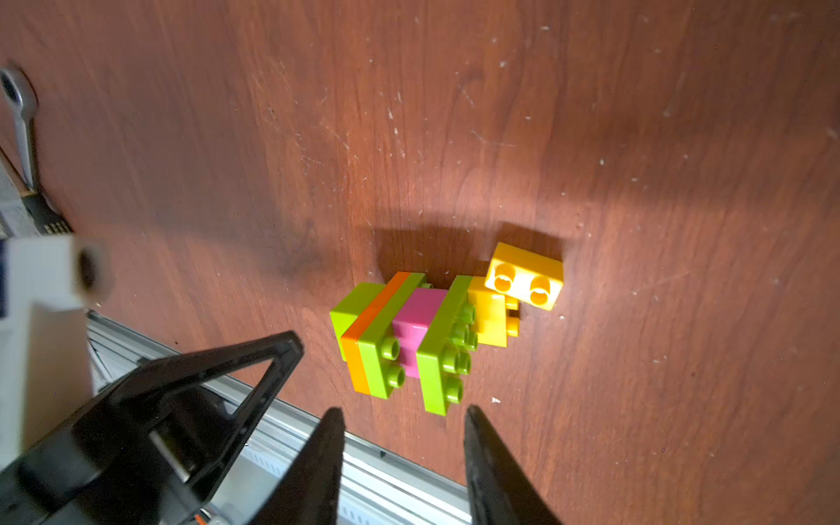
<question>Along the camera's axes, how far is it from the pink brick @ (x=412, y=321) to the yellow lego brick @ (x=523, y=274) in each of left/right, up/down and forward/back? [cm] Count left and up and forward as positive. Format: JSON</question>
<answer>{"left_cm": -5.0, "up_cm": 2.2, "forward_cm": -0.8}</answer>
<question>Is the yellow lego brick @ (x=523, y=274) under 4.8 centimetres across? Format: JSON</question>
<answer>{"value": true}</answer>
